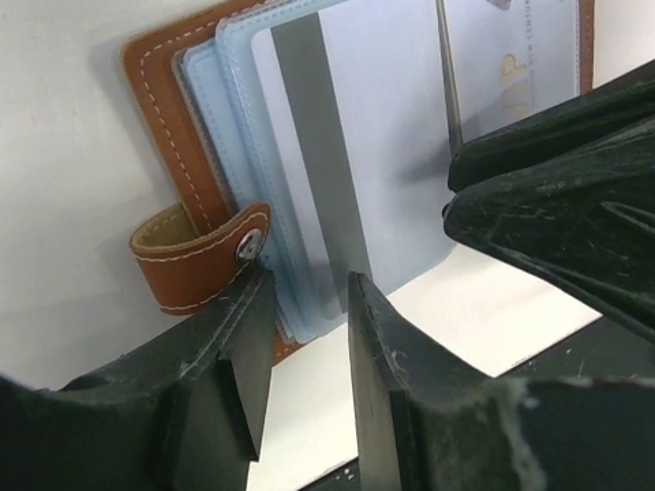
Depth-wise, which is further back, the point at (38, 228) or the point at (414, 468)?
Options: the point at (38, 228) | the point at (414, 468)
the point at (38, 228)
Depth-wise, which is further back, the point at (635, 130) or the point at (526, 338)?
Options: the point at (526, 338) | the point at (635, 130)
the point at (526, 338)
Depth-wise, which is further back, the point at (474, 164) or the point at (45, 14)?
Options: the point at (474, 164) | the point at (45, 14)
the point at (474, 164)
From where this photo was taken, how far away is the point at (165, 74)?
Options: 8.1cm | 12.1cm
12.1cm
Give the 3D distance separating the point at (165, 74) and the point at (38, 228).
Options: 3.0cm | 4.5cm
4.5cm
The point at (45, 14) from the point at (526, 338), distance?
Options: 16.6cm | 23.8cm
23.8cm
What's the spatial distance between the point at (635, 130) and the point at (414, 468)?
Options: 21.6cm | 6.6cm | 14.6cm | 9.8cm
9.8cm
